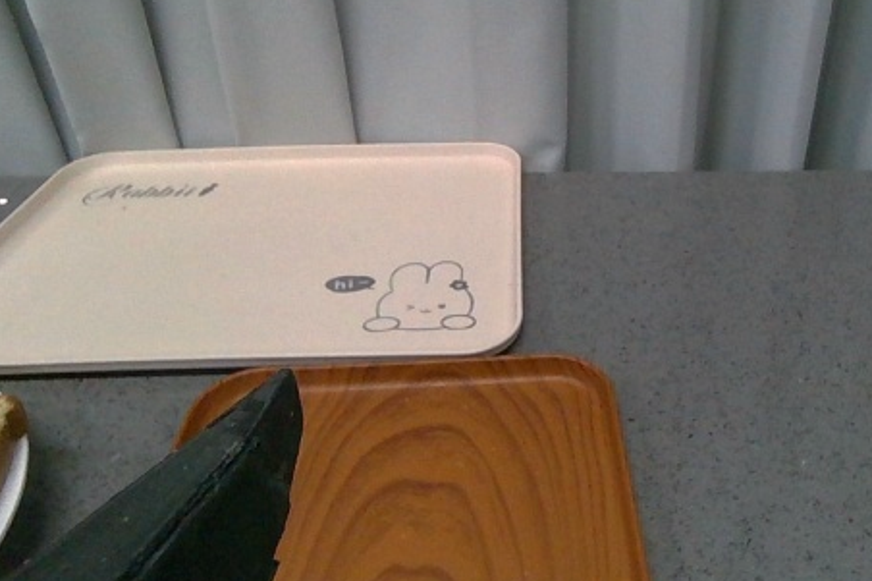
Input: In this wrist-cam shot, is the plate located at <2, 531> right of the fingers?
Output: No
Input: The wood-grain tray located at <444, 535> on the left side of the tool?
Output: Yes
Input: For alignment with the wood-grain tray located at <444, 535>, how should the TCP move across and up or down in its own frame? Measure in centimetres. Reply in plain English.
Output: To center the wood-grain tray located at <444, 535> on the tool axis, the gripper moves 5 centimetres to the left and 23 centimetres down.
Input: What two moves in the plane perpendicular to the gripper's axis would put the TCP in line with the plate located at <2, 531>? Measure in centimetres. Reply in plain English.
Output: The sideways and vertical offset from the gripper's axis to the plate located at <2, 531> is 24 centimetres to the left and 21 centimetres down.
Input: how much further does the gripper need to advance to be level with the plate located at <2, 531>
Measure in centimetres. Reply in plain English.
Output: Counting only the direction the gripper points, the plate located at <2, 531> is ahead of the jaw tips by 14 centimetres.
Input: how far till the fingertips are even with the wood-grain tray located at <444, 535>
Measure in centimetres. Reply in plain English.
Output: The gripper's remaining advance to be level with the wood-grain tray located at <444, 535> is 15 centimetres.
